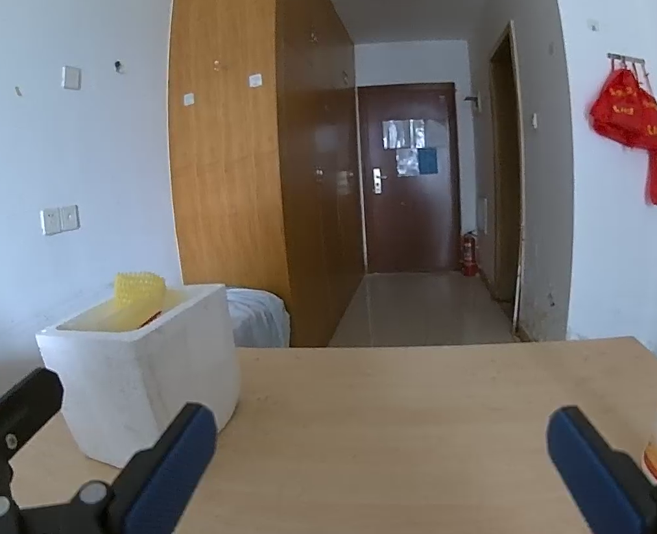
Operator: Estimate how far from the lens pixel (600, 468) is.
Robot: 6.5 cm
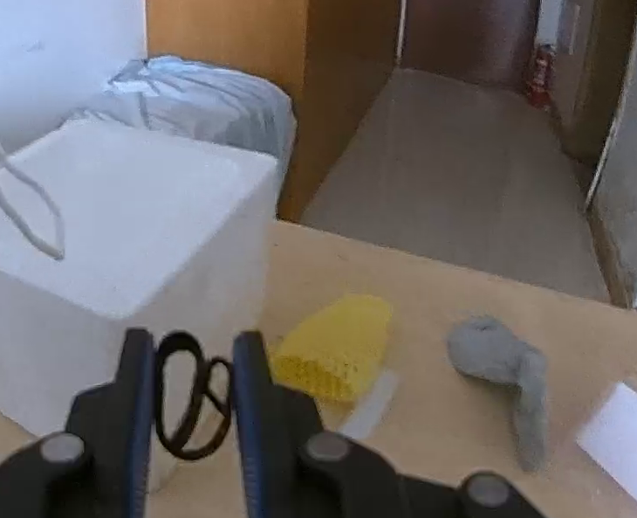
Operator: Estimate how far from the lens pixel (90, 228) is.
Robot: 25.4 cm
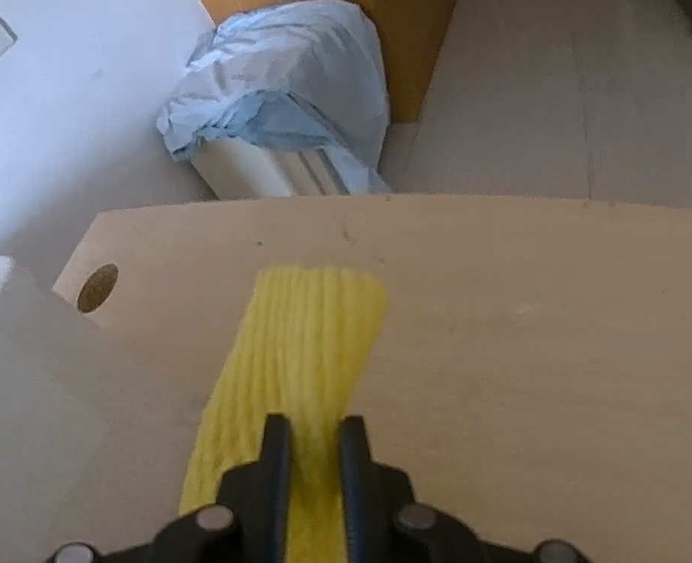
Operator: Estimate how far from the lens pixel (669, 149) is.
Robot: 111.2 cm
